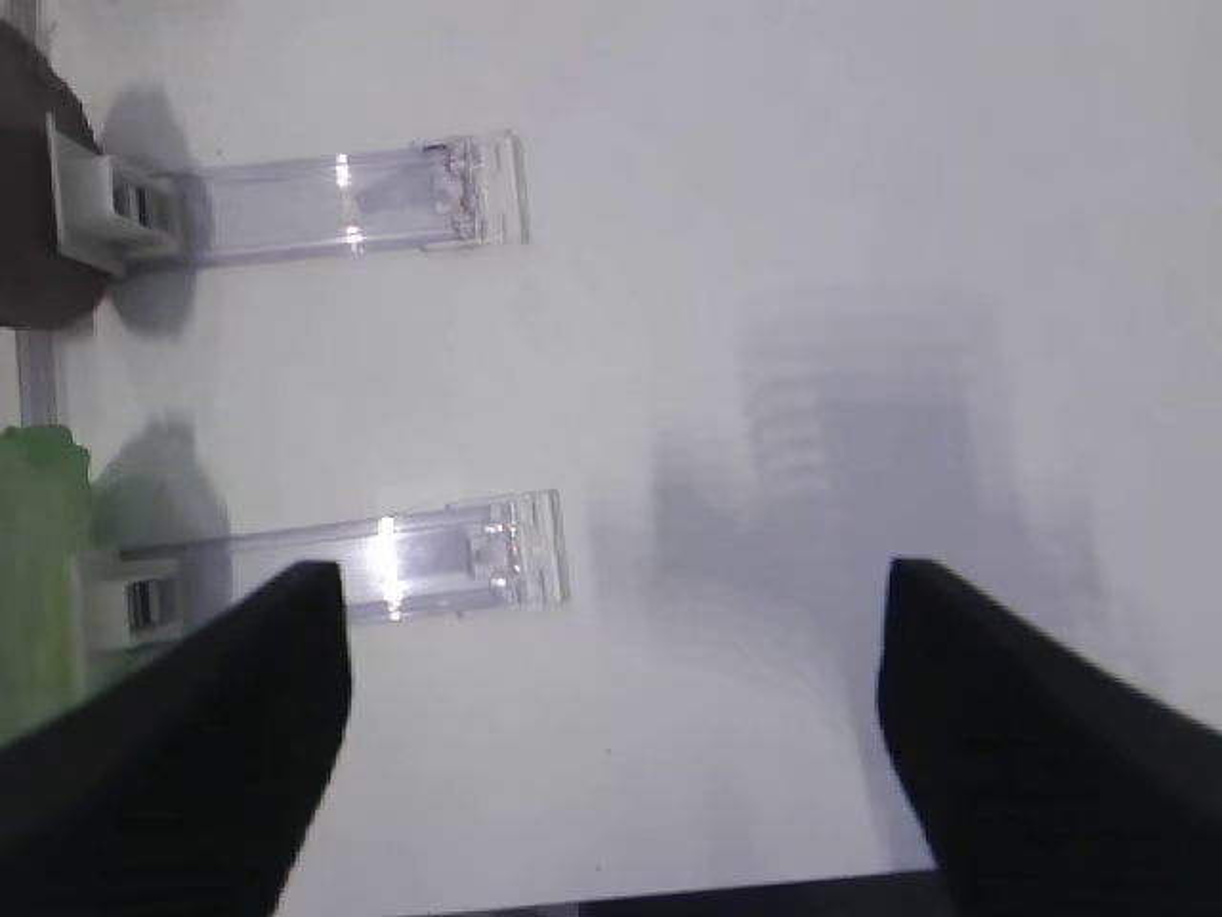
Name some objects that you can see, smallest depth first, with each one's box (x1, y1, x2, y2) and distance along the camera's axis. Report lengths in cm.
green object: [0, 426, 92, 743]; 26.9 cm
dark brown object: [0, 21, 111, 329]; 27.5 cm

